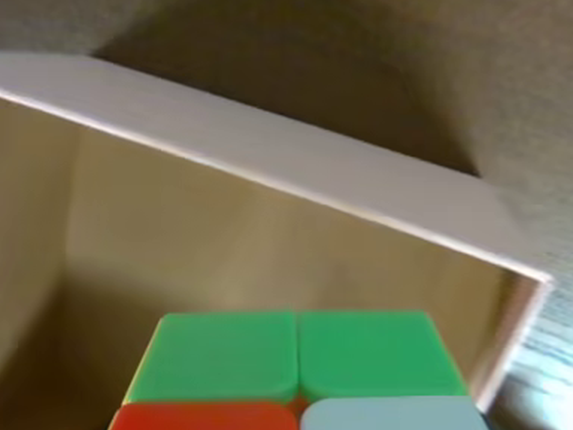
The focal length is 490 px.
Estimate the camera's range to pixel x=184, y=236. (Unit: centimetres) 24.1 cm
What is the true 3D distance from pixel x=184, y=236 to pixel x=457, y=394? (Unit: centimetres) 18.5 cm
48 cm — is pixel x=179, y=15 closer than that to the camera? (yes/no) yes
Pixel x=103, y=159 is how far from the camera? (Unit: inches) 9.4 in
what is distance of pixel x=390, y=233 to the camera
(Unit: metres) 0.218 m
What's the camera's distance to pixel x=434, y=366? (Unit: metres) 0.079 m
